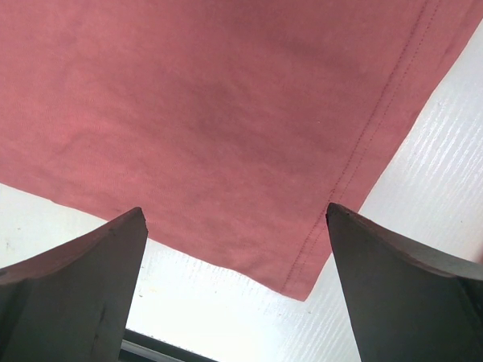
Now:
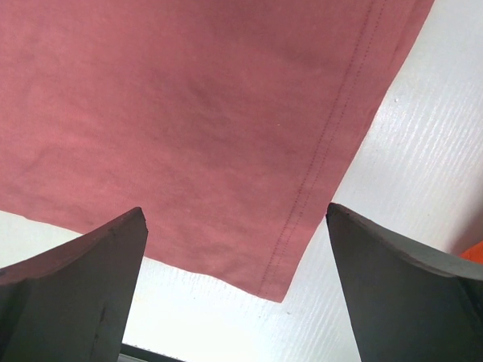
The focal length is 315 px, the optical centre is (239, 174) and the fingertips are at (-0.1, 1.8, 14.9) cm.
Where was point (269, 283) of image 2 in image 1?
[294, 281]
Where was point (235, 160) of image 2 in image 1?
[271, 155]
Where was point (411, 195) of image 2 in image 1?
[446, 201]
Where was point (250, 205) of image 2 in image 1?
[281, 201]
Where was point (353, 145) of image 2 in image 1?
[392, 146]
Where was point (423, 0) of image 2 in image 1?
[479, 3]
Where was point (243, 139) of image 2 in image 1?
[280, 135]
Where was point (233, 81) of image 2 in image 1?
[276, 76]
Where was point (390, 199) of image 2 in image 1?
[423, 203]
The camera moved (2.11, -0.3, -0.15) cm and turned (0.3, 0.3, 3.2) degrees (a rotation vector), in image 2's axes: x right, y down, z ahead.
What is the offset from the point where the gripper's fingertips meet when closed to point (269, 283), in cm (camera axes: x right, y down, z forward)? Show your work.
Same point in image 1: (294, 281)
Lens distortion: small
Corrected for the turn = (294, 281) rotated by (-0.3, -0.3, -3.2) degrees = (298, 280)
Disparity in x = 298 − 269 = 29 px
Pixels from centre = 298 − 239 = 59 px
Depth = (focal length × move right − pixels from centre × move ahead) / disparity = (315 × 2.11 − 59 × (-0.15)) / 29 = (664.65 − (-8.85)) / 29 = 673.5 / 29 = 23.2 cm
Right of the camera = (x − centre x) × depth / focal length = (269 − 239) × 23.2 / 315 = 2.2 cm
Down from the camera = (y − centre y) × depth / focal length = (283 − 174) × 23.2 / 315 = 8.0 cm
From the fingertips = (right, down, depth) − fingertips = (2.2, 8.0, 23.2) − (-0.1, 1.8, 14.9) = (2.3, 6.2, 8.3) cm
If I closed now, would that point be between the fingertips? no
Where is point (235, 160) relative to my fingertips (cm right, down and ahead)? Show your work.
Same point in image 1: (271, 155)
Lens distortion: small
Corrected for the turn = (271, 155) rotated by (-0.3, -0.3, -3.2) degrees = (268, 155)
Disparity in x = 268 − 235 = 33 px
Pixels from centre = 268 − 239 = 29 px
Depth = (focal length × move right − pixels from centre × move ahead) / disparity = (315 × 2.11 − 29 × (-0.15)) / 33 = (664.65 − (-4.35)) / 33 = 669 / 33 = 20.3 cm
Right of the camera = (x − centre x) × depth / focal length = (235 − 239) × 20.3 / 315 = -0.3 cm
Down from the camera = (y − centre y) × depth / focal length = (160 − 174) × 20.3 / 315 = -0.9 cm
From the fingertips = (right, down, depth) − fingertips = (-0.3, -0.9, 20.3) − (-0.1, 1.8, 14.9) = (-0.2, -2.7, 5.4) cm
If I closed now, would that point be between the fingertips? no
